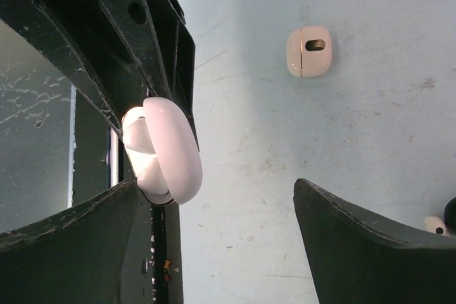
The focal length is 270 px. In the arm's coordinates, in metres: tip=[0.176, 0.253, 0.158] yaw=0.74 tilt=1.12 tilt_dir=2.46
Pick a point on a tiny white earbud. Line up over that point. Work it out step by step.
Tiny white earbud: pixel (433, 223)
Going straight down, the gripper lands at: (213, 185)
Offset right in the picture ~ 0.150 m
Offset up in the picture ~ -0.026 m
Picture right, in the arm's axes = (cos(yaw), sin(yaw)) = (cos(0.74), sin(0.74)) = (0.738, 0.674)
Picture up, in the arm's axes = (-sin(yaw), cos(yaw)) = (-0.674, 0.738)
Move = offset right * picture right + offset up * picture up = 0.150 * (0.738, 0.674) + (-0.026) * (-0.674, 0.738) = (0.128, 0.082) m
Goal = tip + move = (0.176, 0.253) + (0.128, 0.082) = (0.304, 0.335) m
Length of the move = sqrt(0.128**2 + 0.082**2) = 0.152 m
Lined up already (within 0.02 m)? 0.152 >= 0.02, so no
